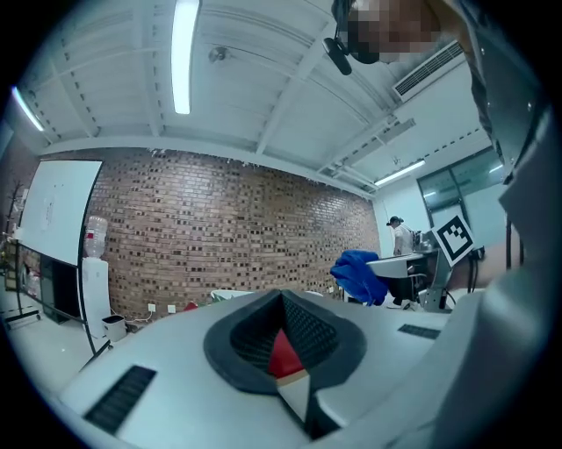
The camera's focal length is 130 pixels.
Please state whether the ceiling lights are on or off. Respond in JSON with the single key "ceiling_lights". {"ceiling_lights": "on"}
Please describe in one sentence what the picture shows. The picture is a fisheye view of a room with a brick wall and a white ceiling, with a dark gripper above a pale tabletop in the foreground, a whiteboard on the left, and blue material and people on the right.
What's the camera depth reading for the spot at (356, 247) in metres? 3.58 metres
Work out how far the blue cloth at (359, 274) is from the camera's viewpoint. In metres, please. 0.26 metres
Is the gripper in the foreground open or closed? The gripper's fingers appear to be closed together at their tips.
